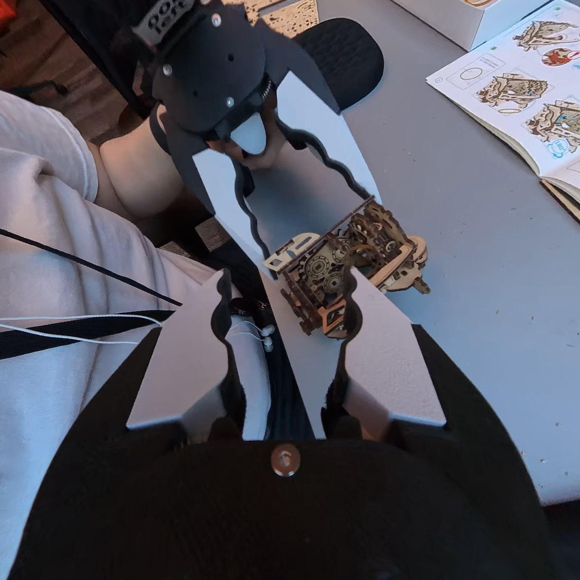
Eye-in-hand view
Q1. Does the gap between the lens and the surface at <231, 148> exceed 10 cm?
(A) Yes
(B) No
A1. (A)

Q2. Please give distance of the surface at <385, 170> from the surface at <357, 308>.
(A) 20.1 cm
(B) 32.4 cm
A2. (A)

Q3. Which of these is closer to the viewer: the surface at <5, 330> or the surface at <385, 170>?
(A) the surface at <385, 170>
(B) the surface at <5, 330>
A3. (B)

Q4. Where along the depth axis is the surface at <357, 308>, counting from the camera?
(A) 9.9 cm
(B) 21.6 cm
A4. (A)

